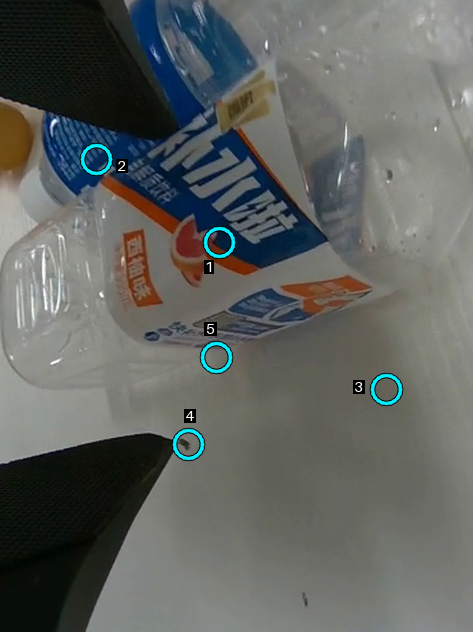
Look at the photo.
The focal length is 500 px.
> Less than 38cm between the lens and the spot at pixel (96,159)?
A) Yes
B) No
A
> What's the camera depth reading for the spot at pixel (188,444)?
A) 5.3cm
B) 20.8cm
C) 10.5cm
B
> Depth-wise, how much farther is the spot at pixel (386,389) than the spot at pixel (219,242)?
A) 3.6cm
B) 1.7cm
A
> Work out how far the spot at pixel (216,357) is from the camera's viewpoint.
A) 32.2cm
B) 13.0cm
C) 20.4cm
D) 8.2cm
C
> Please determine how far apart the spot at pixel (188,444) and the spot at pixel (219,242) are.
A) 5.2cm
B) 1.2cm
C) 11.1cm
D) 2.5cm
C
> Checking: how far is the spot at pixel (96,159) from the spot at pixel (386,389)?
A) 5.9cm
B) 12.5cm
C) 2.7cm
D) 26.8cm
B
